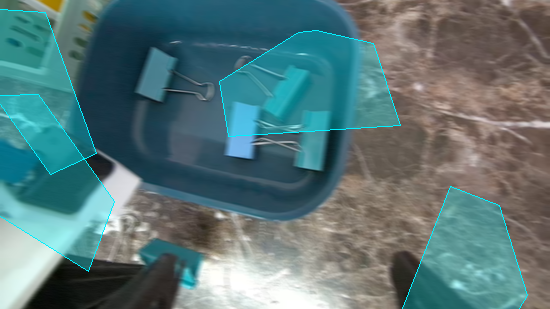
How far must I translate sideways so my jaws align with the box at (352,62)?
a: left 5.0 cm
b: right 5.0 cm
b: right 5.0 cm
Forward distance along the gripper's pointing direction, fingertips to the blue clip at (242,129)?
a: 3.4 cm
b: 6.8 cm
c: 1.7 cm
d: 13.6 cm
d: 13.6 cm
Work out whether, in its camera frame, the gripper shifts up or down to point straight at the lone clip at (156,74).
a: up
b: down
a: up
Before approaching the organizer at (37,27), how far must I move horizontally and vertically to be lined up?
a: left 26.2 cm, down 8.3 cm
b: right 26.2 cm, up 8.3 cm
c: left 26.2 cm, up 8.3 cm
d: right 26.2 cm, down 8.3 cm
c: left 26.2 cm, up 8.3 cm
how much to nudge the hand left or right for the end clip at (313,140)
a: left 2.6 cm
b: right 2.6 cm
b: right 2.6 cm
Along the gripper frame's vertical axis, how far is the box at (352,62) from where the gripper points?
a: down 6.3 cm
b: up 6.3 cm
b: up 6.3 cm
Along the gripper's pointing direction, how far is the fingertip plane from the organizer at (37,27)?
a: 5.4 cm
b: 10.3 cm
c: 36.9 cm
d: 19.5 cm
d: 19.5 cm
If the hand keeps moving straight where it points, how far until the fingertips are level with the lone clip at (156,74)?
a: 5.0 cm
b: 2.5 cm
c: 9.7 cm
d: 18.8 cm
d: 18.8 cm
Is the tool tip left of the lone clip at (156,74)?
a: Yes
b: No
b: No
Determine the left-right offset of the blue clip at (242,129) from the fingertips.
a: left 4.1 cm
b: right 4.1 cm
a: left 4.1 cm
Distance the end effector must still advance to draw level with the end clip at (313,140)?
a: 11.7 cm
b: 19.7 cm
a: 11.7 cm
